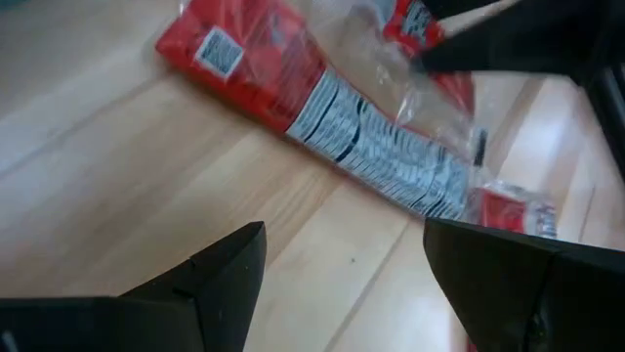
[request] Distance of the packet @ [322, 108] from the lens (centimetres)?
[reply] 13.9
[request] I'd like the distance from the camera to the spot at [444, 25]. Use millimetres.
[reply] 196
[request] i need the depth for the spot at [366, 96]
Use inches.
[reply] 6.1
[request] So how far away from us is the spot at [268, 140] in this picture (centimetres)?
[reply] 14.7
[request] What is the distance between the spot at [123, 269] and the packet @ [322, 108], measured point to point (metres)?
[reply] 0.098
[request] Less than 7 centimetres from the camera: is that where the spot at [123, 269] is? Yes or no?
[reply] no
